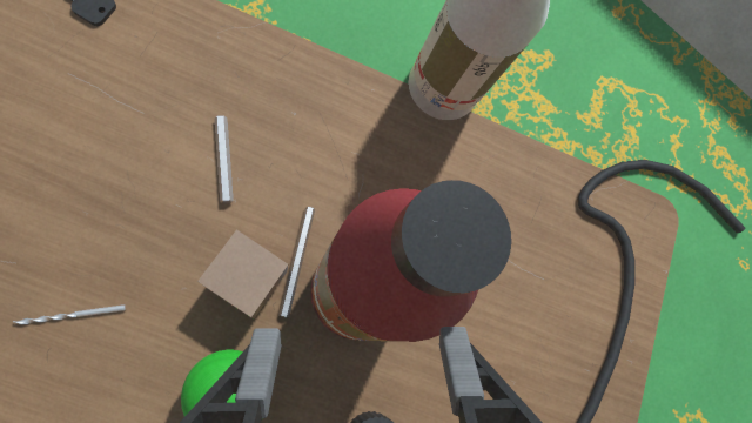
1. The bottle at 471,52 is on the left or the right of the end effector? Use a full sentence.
The bottle at 471,52 lies to the gripper's right.
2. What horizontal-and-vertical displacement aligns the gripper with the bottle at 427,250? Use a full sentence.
Relative to where the gripper currently aims, the bottle at 427,250 lies 1.8 centimetres to the right and 3.2 centimetres up.
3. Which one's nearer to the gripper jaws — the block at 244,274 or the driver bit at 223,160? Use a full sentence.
When the block at 244,274 and the driver bit at 223,160 are compared by distance to the fingertips, the closer is the block.
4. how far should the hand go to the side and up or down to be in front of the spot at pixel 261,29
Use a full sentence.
The in-plane displacement between the gripper axis and the spot at pixel 261,29 amounts to 6.1 centimetres to the left and 5.4 centimetres up.
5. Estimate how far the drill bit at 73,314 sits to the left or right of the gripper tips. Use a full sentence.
Seen from the wrist camera, the drill bit at 73,314 is offset from the fingertips by 15.0 centimetres to the left.
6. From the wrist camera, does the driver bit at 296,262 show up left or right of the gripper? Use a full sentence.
The driver bit at 296,262 lies to the gripper's left.
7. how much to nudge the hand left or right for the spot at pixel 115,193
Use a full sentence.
The lateral offset of the spot at pixel 115,193 from the gripper fingertips is 13.6 centimetres to the left.
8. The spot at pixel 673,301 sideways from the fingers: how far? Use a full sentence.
The lateral shift required before the jaws line up with the spot at pixel 673,301 is 20.1 centimetres to the right.
